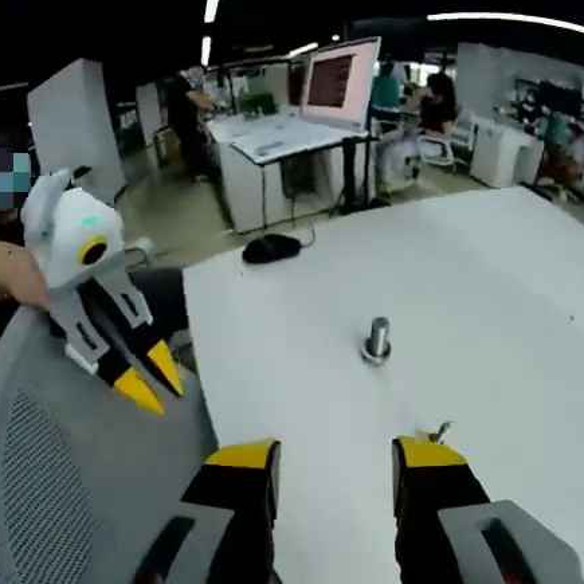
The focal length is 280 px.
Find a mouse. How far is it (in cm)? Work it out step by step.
Location: (273, 247)
Opposite edges: (241, 254), (299, 241)
Apparent span = √((299 - 241)² + (254 - 241)²) = 59 px
Physical span ≈ 11.2 cm
Distance = focal length × physical span / apparent span = 280 × 11.2 / 59 = 53.2 cm
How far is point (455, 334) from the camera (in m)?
0.38
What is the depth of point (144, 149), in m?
3.85
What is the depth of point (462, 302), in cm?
42.5
